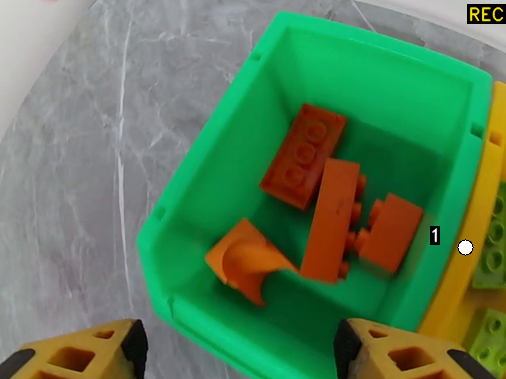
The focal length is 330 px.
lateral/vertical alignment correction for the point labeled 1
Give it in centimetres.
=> right 8.0 and up 1.8
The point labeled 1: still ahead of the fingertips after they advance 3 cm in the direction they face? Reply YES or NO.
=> NO
